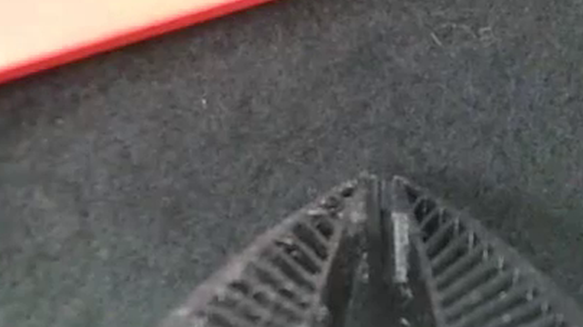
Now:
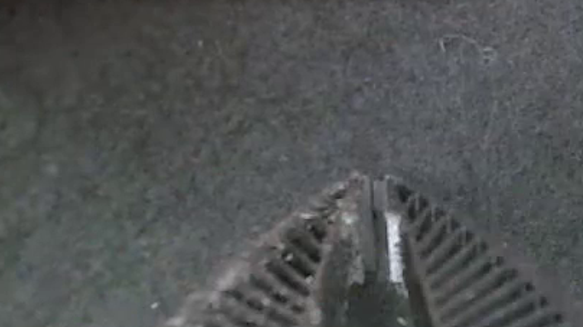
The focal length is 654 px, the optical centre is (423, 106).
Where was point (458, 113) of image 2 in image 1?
[474, 101]
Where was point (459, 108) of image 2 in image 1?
[475, 96]
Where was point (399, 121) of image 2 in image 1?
[415, 125]
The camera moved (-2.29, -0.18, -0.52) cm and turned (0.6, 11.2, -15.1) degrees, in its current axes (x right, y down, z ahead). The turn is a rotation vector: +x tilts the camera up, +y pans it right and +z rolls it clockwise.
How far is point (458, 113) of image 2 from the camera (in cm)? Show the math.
Match in image 1: (474, 101)
Lens distortion: small
Without the rotation = (474, 101) rotated by (-0.6, -11.2, 15.1) degrees = (346, 104)
Shift in x = 346 − 458 = -112 px
Pixels from centre = 346 − 423 = -77 px
Depth = (focal length × move right − pixels from centre × move ahead) ÷ shift = (654 × (-2.29) − (-77) × (-0.52)) ÷ (-112) = (-1497.66 − 40.04) ÷ (-112) = -1537.7 ÷ (-112) = 13.7 cm
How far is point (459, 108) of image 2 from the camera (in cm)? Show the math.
Match in image 1: (475, 96)
Lens distortion: small
Without the rotation = (475, 96) rotated by (-0.6, -11.2, 15.1) degrees = (348, 100)
Shift in x = 348 − 459 = -111 px
Pixels from centre = 348 − 423 = -75 px
Depth = (focal length × move right − pixels from centre × move ahead) ÷ shift = (654 × (-2.29) − (-75) × (-0.52)) ÷ (-111) = (-1497.66 − 39) ÷ (-111) = -1536.66 ÷ (-111) = 13.8 cm
